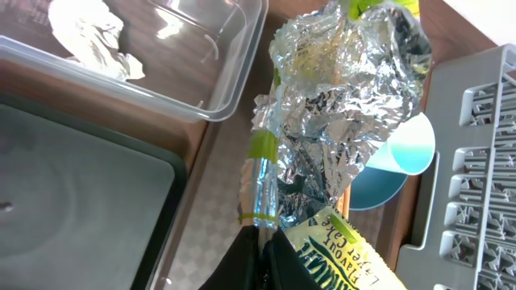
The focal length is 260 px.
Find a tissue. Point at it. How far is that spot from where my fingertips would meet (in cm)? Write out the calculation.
Where the fingertips would meet: pixel (257, 238), depth ≈ 9.5 cm
Tissue: pixel (92, 32), depth ≈ 22.7 cm
Forward = object depth - fingertip depth = 22.7 - 9.5 = 13.2 cm
Right of the fingertips ≈ -14.6 cm
Down from the fingertips ≈ -13.2 cm
Distance = sqrt(forward^2 + right^2 + down^2) = sqrt(13.2^2 + (-14.6)^2 + (-13.2)^2) = 23.7 cm
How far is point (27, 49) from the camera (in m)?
0.165
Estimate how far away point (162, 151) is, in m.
0.280
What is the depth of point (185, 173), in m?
0.285
